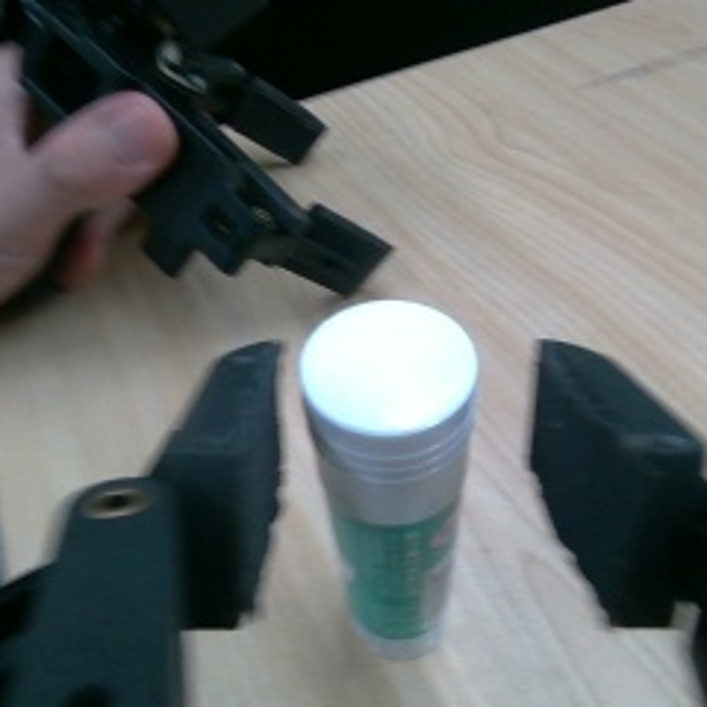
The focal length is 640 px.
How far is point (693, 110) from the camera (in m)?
0.311
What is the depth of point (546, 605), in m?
0.161
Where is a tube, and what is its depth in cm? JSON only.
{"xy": [390, 455], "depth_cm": 7.8}
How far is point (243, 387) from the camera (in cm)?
8.5
